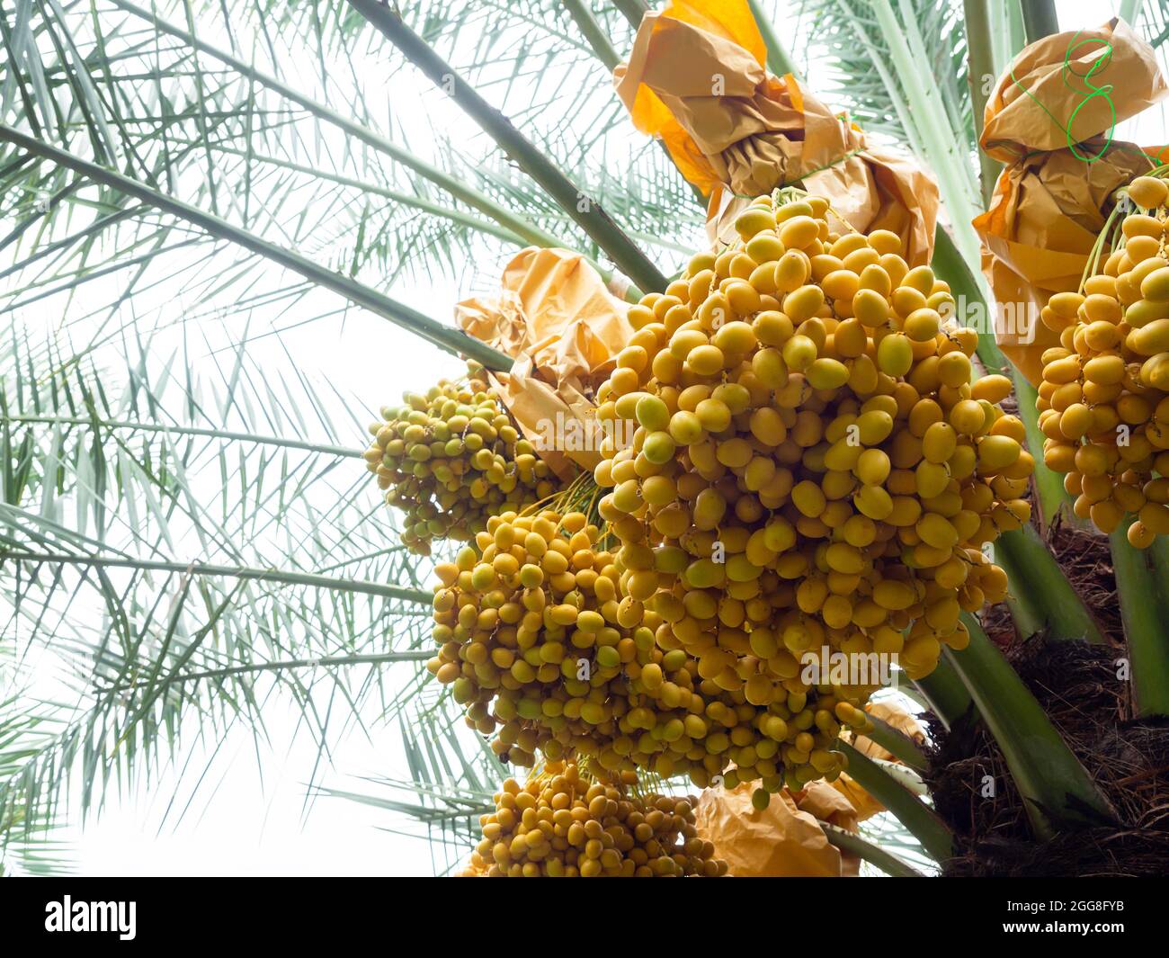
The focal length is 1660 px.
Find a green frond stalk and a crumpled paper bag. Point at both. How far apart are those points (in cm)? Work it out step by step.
Green frond stalk: pixel (1029, 742), depth ≈ 182.5 cm
Crumpled paper bag: pixel (550, 350), depth ≈ 199.3 cm
Offset across the image ≈ 69.2 cm
Depth offset = 199.3 − 182.5 = 16.8 cm
Straight-line distance = √(offset across the image² + depth offset²) = √(69.2² + 16.8²) = 71.2 cm
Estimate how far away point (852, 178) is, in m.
1.808
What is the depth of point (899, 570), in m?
1.492
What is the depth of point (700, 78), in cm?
178.4
